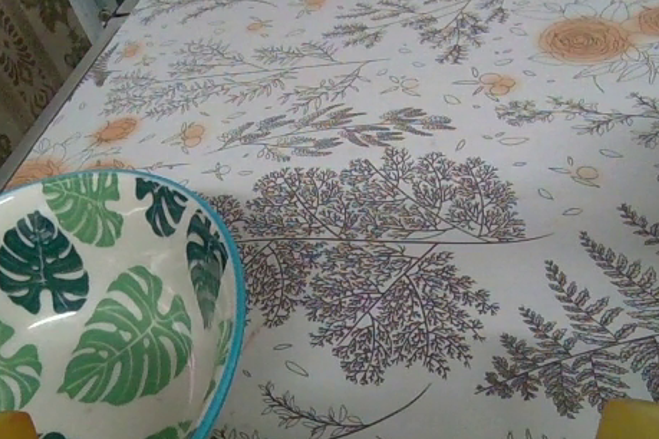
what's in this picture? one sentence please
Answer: a white bowl with green leaf designs and a blue rim sits on a surface covered in botanical drawings, with yellowish gripper tips at the bottom corners.
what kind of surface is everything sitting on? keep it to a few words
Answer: a white plant-print table covering
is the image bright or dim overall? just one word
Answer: bright
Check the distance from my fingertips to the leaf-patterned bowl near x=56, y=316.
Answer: roughly 5.0 inches
